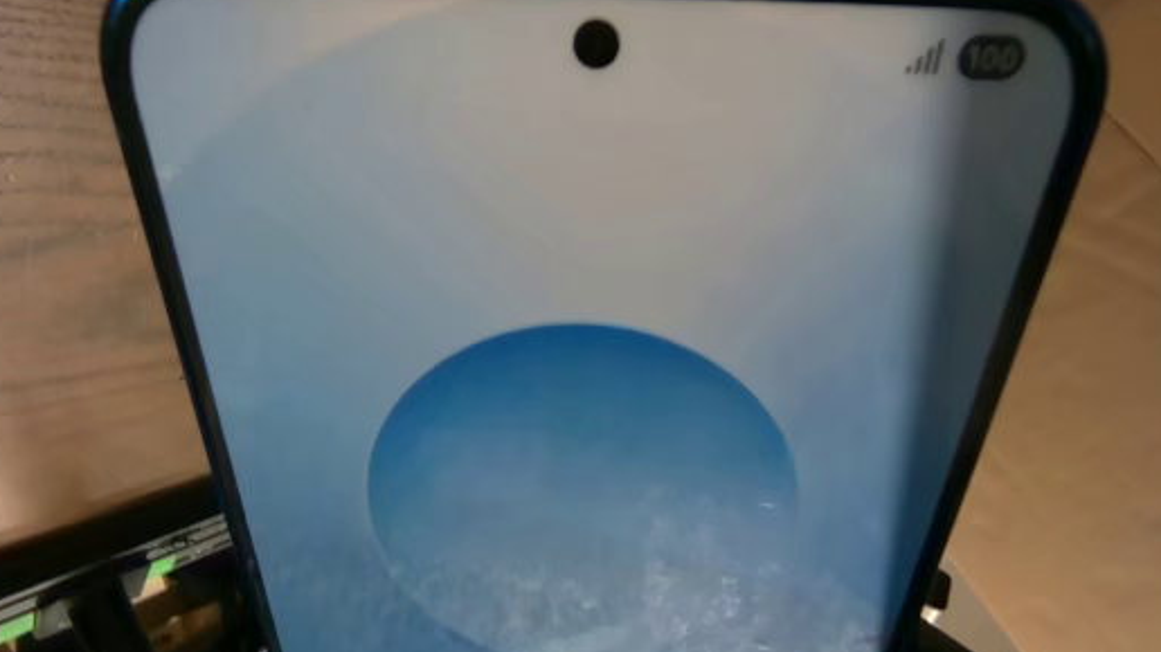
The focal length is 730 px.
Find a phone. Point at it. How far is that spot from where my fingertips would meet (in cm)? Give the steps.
Where the fingertips would meet: pixel (575, 648), depth ≈ 9.5 cm
Phone: pixel (601, 241), depth ≈ 6.7 cm
Ahead = object depth - fingertip depth = 6.7 - 9.5 = -2.8 cm
Right of the fingertips ≈ 0.3 cm
Down from the fingertips ≈ -4.7 cm
Total distance = √(ahead² + right² + down²) = √((-2.8)² + 0.3² + (-4.7)²) = 5.5 cm
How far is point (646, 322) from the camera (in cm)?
7.0
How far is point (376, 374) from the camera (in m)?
0.07
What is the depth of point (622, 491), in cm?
7.9
